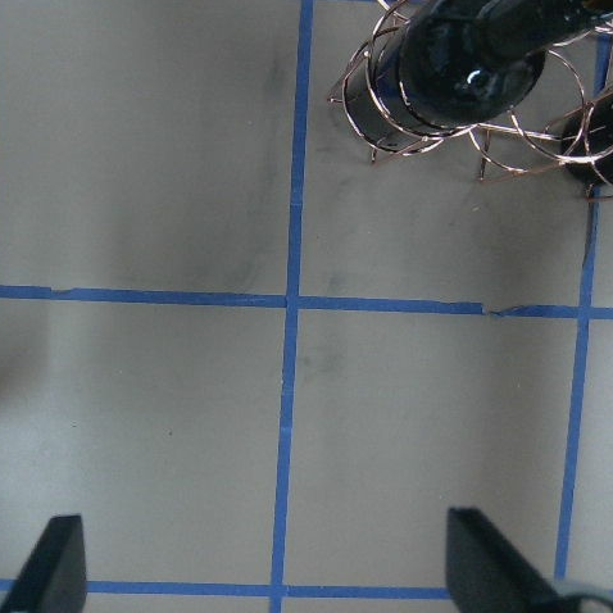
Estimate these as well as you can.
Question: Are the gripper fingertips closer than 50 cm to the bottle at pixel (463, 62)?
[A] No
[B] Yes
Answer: B

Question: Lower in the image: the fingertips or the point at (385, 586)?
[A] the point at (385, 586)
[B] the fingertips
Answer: A

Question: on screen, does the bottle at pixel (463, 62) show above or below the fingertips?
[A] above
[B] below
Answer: A

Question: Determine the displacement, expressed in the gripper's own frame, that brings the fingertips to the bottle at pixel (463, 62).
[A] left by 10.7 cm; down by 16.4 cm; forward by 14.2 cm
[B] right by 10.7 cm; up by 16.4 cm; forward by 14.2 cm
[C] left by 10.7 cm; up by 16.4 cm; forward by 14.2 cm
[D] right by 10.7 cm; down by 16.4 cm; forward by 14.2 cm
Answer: B

